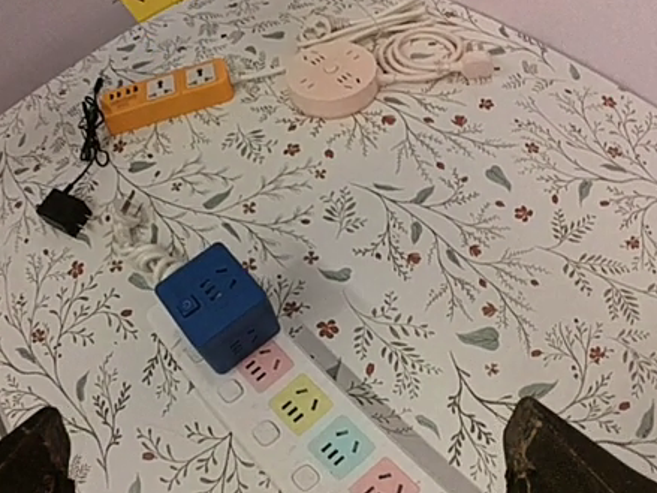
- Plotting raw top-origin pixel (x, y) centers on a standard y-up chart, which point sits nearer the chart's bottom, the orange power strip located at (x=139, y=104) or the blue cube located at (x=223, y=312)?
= the orange power strip
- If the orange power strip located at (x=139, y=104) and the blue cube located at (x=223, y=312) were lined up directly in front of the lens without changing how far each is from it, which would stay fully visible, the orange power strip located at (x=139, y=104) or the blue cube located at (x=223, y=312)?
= the blue cube
